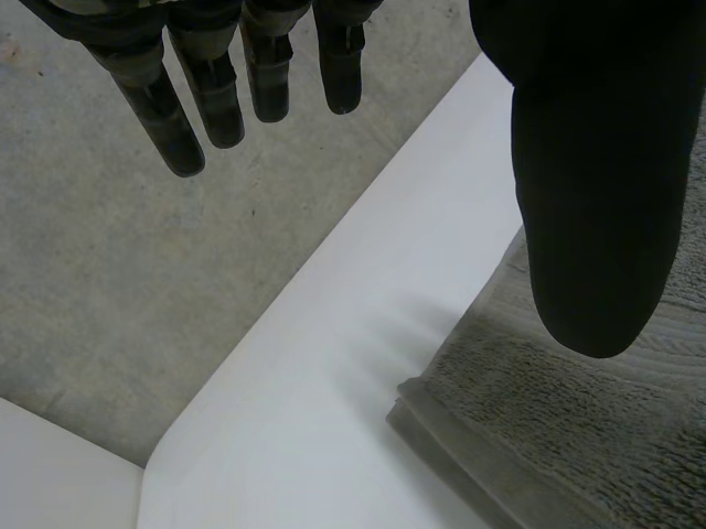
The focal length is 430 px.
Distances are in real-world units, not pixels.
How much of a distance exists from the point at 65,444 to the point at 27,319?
0.154 m

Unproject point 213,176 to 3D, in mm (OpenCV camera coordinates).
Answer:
(-181, -118, 555)

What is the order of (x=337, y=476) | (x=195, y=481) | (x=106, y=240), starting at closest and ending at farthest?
(x=337, y=476)
(x=195, y=481)
(x=106, y=240)

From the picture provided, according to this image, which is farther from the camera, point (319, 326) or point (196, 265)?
point (196, 265)

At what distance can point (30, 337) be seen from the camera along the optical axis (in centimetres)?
50.9

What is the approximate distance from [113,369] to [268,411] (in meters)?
0.271

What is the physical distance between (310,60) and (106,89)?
252 mm

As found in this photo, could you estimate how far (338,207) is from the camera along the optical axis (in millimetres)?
625

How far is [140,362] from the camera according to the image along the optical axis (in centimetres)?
55.8

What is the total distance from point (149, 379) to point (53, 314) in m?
0.139

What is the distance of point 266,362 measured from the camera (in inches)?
18.93

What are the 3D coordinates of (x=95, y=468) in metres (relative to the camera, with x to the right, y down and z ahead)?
(-0.300, 0.233, 0.498)

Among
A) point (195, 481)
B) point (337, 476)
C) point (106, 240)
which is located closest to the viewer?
point (337, 476)

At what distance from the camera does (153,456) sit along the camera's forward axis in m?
0.554

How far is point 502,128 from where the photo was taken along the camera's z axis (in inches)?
17.43

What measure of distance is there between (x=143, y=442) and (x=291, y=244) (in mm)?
331

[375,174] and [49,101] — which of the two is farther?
[375,174]

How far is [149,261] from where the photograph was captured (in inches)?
21.37

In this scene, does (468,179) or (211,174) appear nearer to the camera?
(468,179)

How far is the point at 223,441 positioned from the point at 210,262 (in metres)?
0.236

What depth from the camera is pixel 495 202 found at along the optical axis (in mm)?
363

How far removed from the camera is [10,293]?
0.494 metres

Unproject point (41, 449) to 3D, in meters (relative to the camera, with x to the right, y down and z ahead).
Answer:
(-0.341, 0.198, 0.468)
